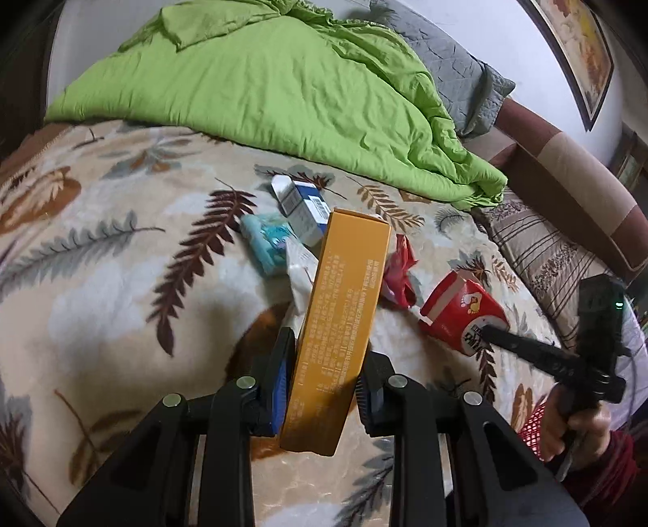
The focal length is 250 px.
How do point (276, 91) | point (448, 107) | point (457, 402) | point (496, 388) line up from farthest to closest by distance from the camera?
point (448, 107), point (276, 91), point (496, 388), point (457, 402)

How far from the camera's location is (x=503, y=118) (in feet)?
2.361

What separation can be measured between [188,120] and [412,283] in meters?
0.469

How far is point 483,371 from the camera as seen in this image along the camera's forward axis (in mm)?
257

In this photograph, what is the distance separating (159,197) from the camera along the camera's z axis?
234mm

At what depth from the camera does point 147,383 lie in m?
0.125

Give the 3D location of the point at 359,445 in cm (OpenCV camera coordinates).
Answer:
(2.8, 13.4, 15.5)

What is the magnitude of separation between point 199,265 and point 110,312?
0.096 metres

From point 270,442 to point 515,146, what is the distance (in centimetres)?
118.6

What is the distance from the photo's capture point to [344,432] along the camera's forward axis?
0.521 feet

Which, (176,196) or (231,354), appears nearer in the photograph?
(231,354)

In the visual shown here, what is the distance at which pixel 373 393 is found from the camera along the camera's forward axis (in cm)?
7.3

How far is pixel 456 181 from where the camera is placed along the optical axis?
61.7 cm

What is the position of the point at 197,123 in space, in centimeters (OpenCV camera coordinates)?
(-22.7, -26.7, 35.5)

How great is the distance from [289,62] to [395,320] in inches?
21.89

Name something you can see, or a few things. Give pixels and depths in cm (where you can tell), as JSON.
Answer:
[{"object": "crumpled red wrapper", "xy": [399, 272], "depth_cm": 26.7}, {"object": "blue-and-white box", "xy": [304, 207], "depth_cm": 29.0}, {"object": "orange carton", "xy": [342, 324], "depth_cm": 8.5}, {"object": "teal packet", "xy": [265, 239], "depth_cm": 23.6}, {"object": "bed", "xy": [101, 284]}]

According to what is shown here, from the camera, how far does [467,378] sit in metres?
0.241

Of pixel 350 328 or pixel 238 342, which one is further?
pixel 238 342
